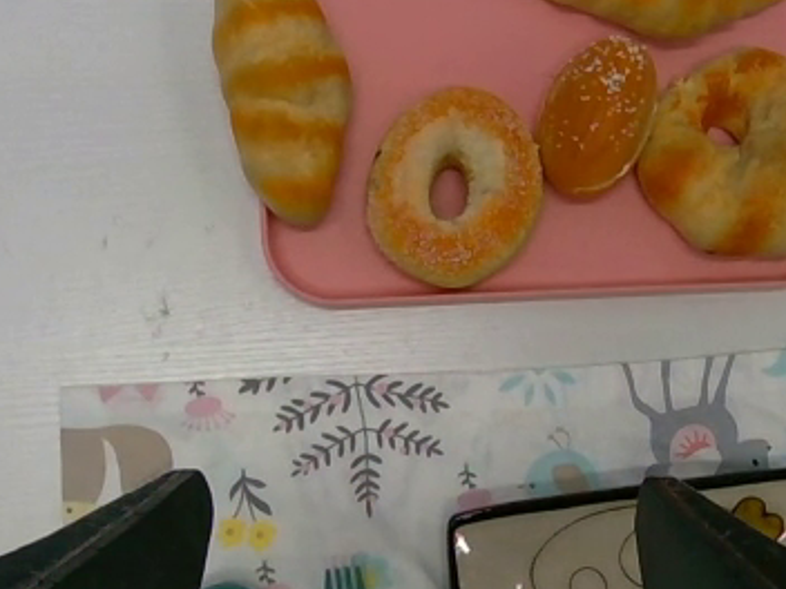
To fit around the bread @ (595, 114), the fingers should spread 5 cm.
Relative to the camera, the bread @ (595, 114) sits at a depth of 42 cm.
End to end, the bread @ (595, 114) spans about 8 cm.
